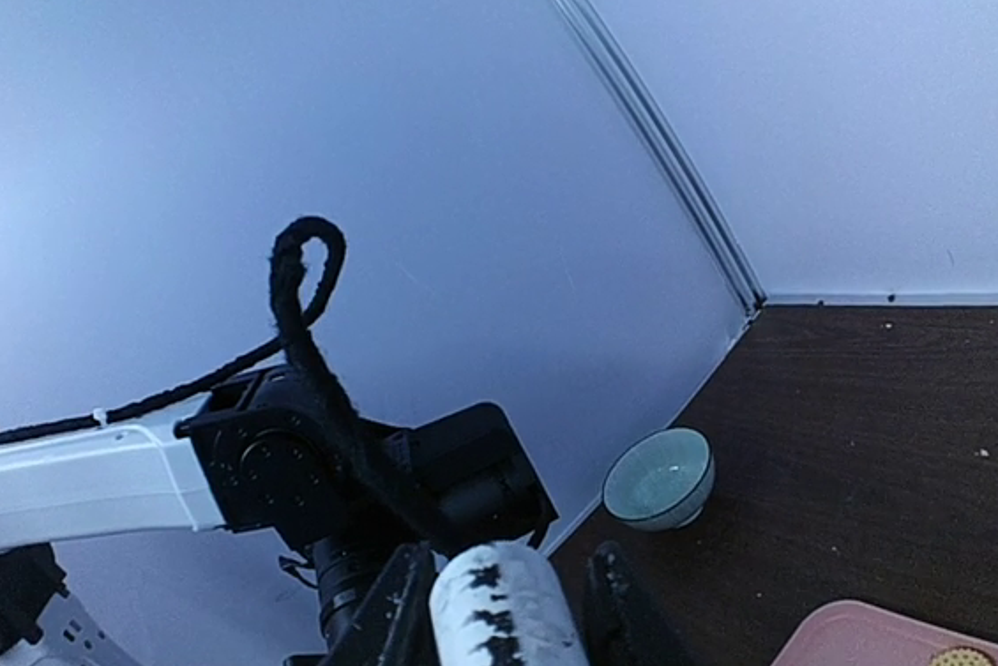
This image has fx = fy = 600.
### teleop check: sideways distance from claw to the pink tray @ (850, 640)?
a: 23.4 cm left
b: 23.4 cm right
b: 23.4 cm right

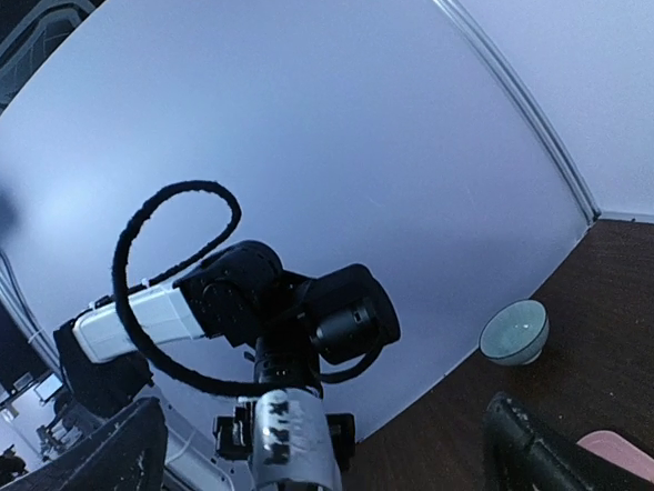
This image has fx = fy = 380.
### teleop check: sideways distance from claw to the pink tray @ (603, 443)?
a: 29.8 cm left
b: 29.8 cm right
b: 29.8 cm right

